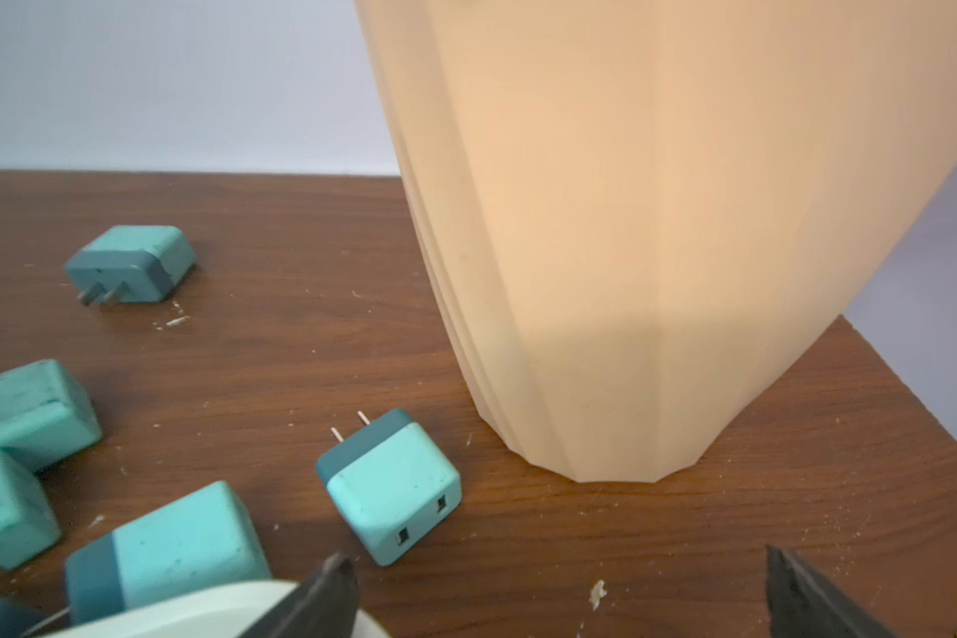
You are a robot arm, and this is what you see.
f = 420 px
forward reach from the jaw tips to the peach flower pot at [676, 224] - 4 cm
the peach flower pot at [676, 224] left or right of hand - right
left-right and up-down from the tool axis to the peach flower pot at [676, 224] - right by 3 cm, then up by 7 cm
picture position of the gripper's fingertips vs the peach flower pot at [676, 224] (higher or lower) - lower
